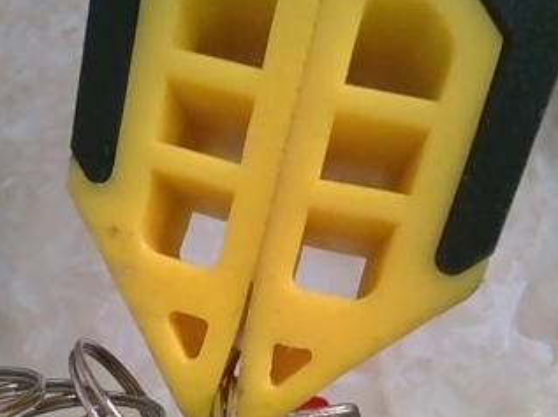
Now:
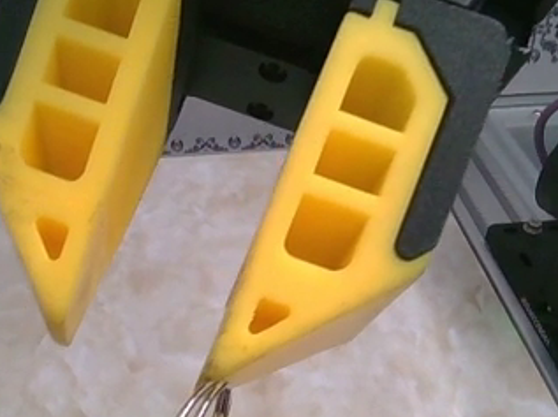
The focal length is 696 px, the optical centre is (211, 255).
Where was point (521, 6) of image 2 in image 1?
moved
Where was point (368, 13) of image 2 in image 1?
moved
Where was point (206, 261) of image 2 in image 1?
hidden
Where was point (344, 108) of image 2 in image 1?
moved
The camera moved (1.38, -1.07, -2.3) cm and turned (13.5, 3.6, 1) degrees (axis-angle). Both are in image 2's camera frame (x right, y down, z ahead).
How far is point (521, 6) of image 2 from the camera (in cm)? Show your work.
Match in image 1: it moved, so can't triangulate
Estimated depth ≈ 13.3 cm
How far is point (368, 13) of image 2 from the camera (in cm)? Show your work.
Match in image 1: it moved, so can't triangulate
Estimated depth ≈ 10.6 cm
